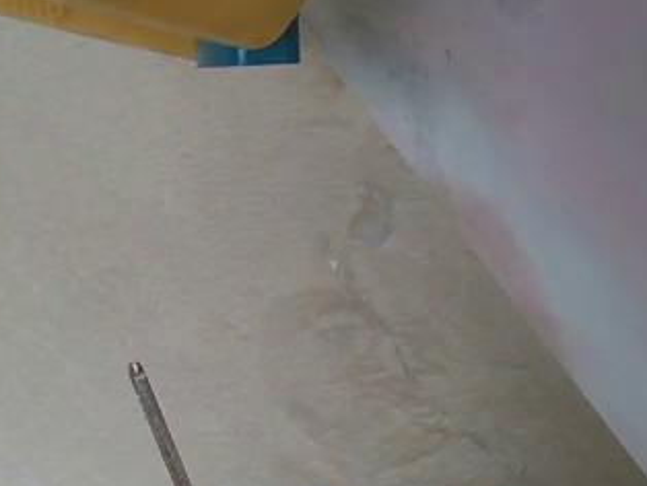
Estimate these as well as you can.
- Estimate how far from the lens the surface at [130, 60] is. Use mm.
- roughly 205 millimeters
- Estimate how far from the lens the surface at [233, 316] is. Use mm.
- roughly 177 millimeters
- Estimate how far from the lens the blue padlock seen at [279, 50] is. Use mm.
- roughly 90 millimeters
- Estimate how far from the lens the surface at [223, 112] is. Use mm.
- roughly 195 millimeters
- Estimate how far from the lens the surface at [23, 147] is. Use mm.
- roughly 203 millimeters
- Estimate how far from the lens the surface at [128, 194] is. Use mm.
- roughly 192 millimeters
